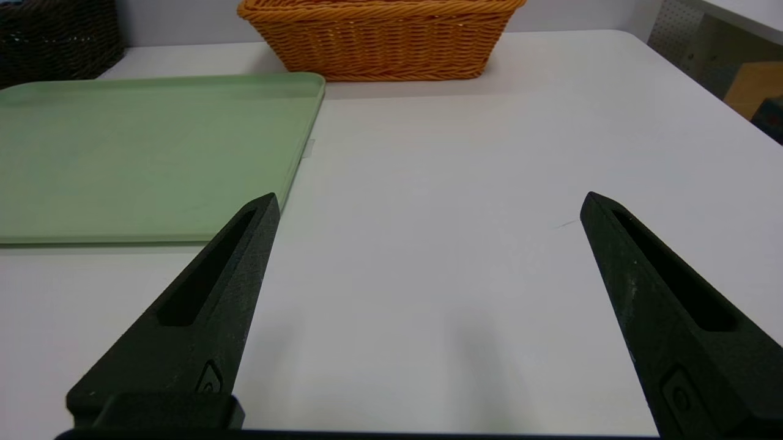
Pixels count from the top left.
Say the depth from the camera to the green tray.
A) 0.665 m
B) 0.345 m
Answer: B
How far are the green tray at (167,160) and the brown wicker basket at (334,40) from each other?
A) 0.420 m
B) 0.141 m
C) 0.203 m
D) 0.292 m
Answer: C
